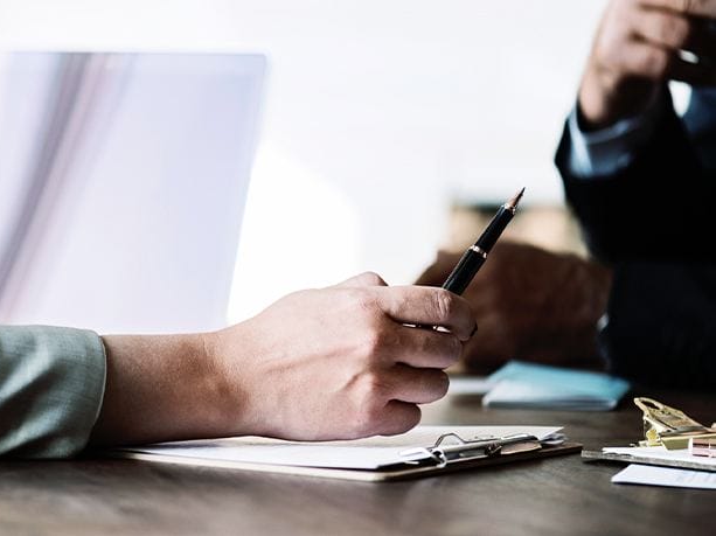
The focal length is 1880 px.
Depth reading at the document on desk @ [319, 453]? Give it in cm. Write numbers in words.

one hundred eleven centimetres

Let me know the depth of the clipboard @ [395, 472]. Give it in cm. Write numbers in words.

one hundred six centimetres

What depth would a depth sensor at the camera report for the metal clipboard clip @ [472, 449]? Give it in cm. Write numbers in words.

one hundred thirteen centimetres

